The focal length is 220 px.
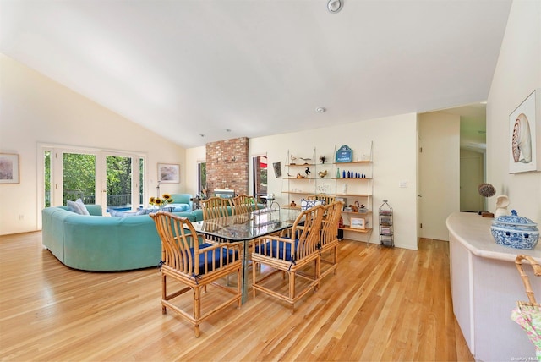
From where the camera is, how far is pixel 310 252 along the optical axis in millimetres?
2348

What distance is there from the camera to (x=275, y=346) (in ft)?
5.41

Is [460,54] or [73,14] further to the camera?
[73,14]

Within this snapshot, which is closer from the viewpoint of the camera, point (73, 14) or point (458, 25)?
point (458, 25)

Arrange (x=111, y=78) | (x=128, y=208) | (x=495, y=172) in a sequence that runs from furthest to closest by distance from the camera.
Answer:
1. (x=128, y=208)
2. (x=111, y=78)
3. (x=495, y=172)

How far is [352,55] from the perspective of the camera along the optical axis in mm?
2898

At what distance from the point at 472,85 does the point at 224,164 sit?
5.68 metres

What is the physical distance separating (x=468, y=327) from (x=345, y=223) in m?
3.12

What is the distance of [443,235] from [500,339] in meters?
3.68

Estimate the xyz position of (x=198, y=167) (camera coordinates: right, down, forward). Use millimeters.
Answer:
(-2602, -472, 8039)

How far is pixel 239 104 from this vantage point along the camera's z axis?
4.64 metres

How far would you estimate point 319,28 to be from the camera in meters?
2.62

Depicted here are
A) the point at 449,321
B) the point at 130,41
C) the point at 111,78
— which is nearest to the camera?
the point at 449,321

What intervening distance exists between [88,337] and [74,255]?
169 cm

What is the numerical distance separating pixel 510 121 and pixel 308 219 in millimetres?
2122

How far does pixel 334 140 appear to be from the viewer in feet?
15.8

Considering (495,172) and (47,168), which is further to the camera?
(47,168)

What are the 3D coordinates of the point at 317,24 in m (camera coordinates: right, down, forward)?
(0.54, -1.81, 2.57)

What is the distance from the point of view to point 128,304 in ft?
7.22

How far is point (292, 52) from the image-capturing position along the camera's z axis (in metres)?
3.06

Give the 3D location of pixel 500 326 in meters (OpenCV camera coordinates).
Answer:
(1.42, 0.90, 1.38)

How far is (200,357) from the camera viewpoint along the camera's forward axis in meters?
1.54

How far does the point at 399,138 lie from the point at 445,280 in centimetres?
241
